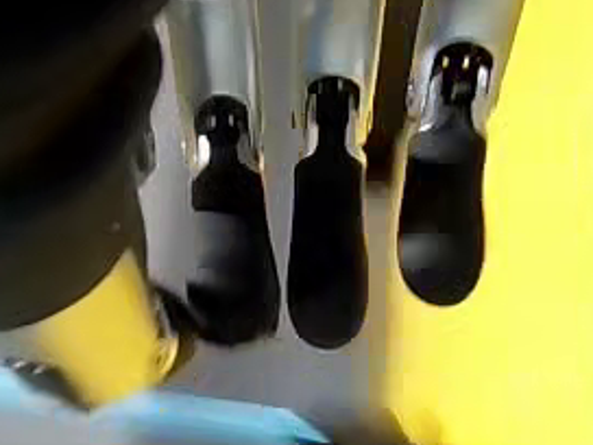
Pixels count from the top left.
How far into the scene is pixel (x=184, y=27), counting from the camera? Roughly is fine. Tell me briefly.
About 12 cm from the camera.

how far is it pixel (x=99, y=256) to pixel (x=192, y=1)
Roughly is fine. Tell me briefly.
Approximately 5 cm.

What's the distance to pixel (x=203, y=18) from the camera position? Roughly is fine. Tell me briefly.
It's 12 cm away.

